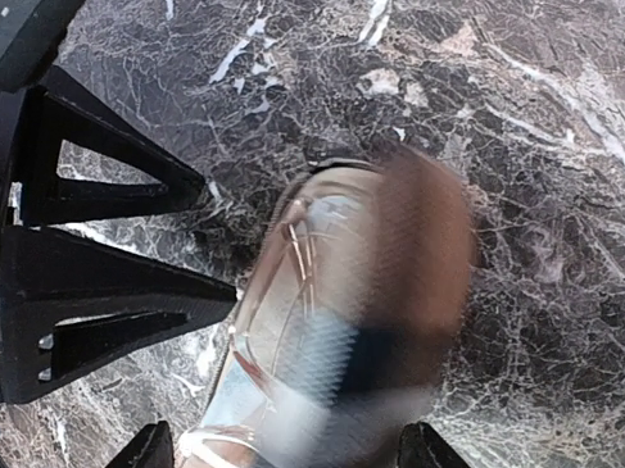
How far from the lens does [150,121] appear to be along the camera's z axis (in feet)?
0.67

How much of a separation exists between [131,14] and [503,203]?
0.22m

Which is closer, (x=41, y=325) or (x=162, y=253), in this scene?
(x=41, y=325)

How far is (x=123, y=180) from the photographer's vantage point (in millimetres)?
206

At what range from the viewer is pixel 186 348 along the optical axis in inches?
7.22

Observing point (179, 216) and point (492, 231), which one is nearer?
point (492, 231)

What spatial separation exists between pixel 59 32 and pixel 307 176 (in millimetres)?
113

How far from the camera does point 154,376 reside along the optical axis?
189mm

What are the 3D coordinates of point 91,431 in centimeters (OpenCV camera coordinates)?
(-11.8, 10.9, 20.2)

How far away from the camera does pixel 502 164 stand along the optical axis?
0.472 ft

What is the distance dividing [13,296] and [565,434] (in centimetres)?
16.9

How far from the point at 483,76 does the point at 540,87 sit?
0.073 feet

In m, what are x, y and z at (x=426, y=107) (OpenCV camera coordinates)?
(0.043, -0.047, 0.155)

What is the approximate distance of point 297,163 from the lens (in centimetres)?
17.2

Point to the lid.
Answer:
[419, 249]

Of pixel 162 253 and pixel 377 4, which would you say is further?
pixel 162 253

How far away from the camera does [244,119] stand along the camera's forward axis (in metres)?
0.18

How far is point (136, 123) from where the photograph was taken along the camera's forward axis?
206 mm
